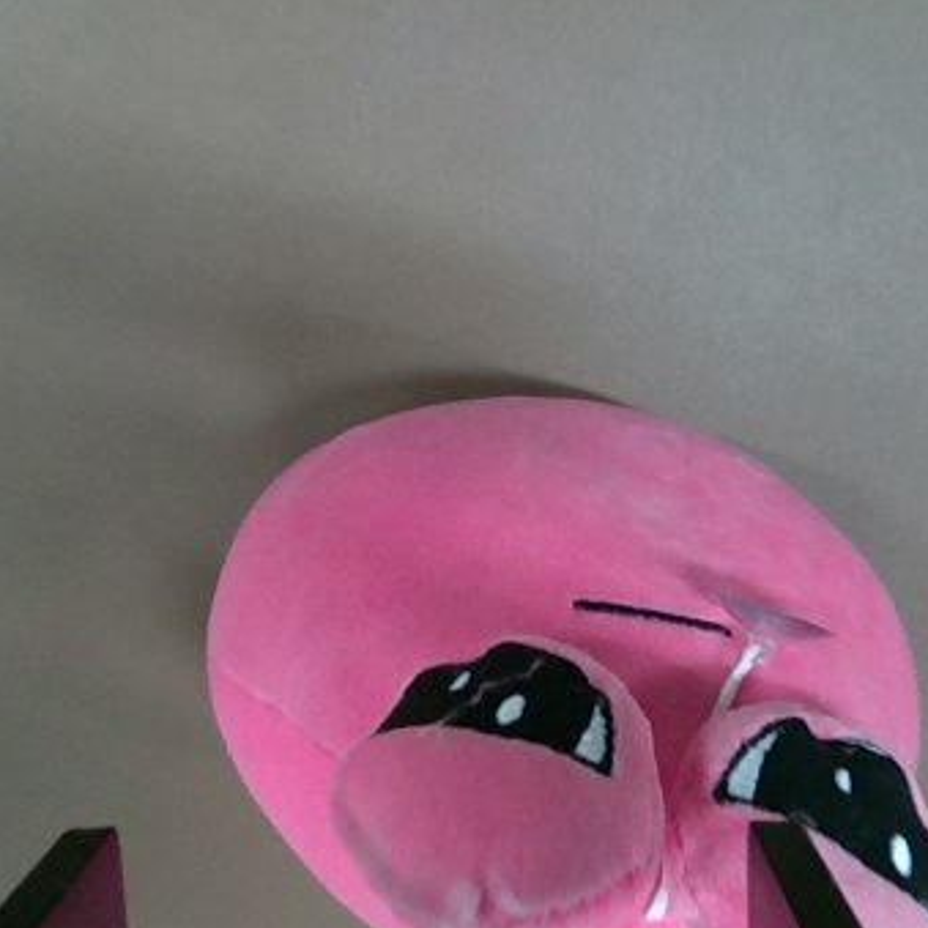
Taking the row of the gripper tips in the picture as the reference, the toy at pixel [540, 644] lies above it.
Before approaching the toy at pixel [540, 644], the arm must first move 1.7 cm right and 2.1 cm up.
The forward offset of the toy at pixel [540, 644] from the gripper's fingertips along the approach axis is 3.5 cm.
